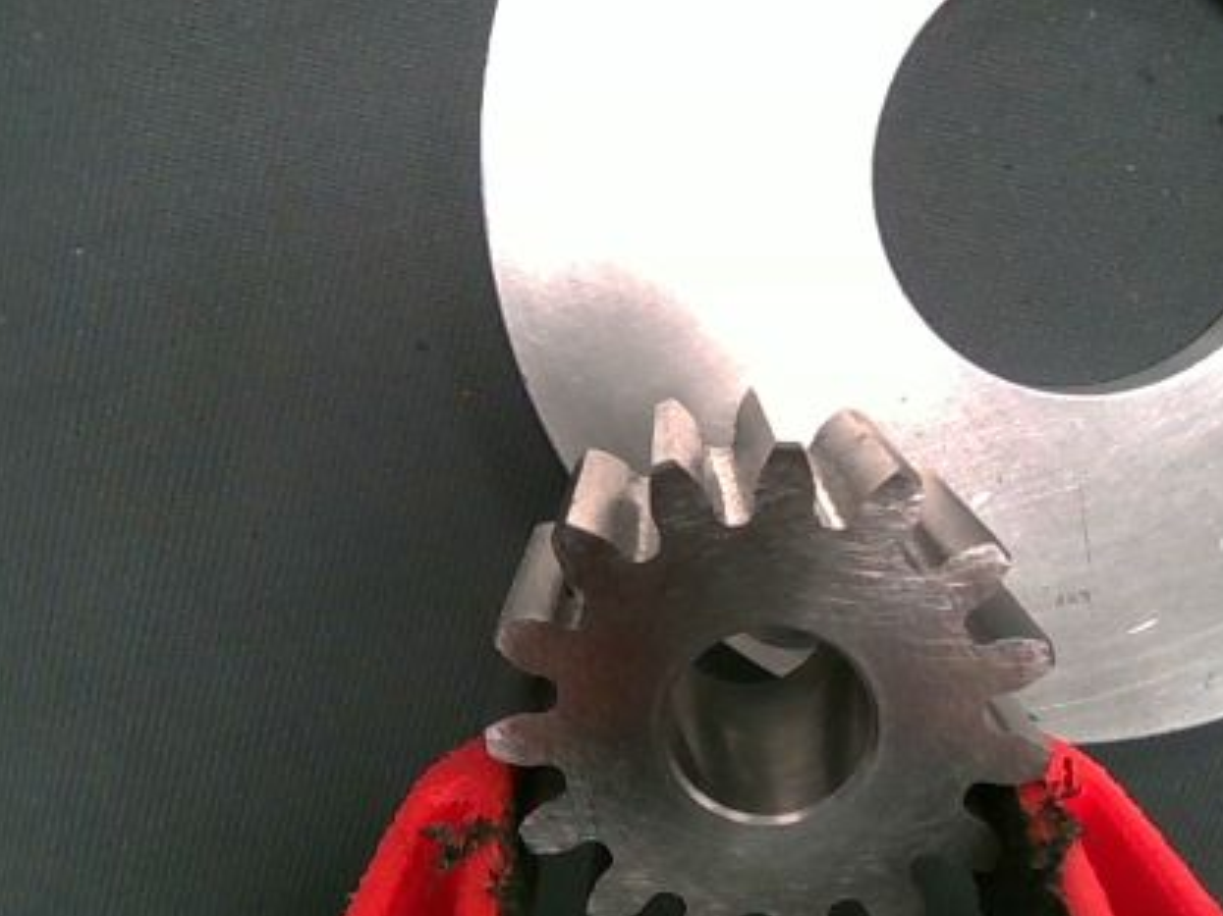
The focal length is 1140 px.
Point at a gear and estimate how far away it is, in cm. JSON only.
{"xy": [776, 717], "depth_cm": 9.3}
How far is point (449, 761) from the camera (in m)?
0.084
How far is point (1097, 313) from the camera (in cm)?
13.5
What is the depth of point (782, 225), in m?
0.127
